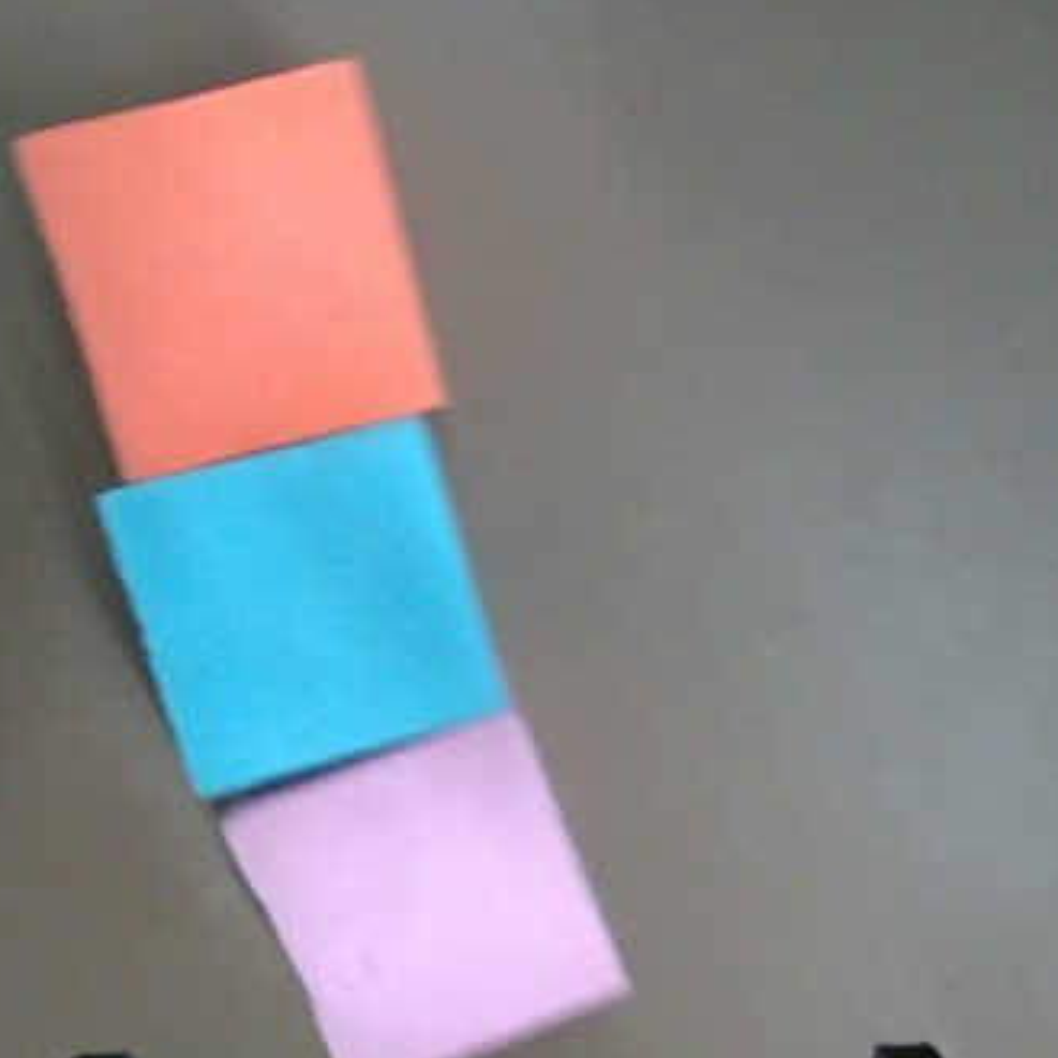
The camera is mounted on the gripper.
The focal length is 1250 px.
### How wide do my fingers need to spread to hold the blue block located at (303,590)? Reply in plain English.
2.4 inches or so.

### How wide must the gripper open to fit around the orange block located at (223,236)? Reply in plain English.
Around 2.3 inches across.

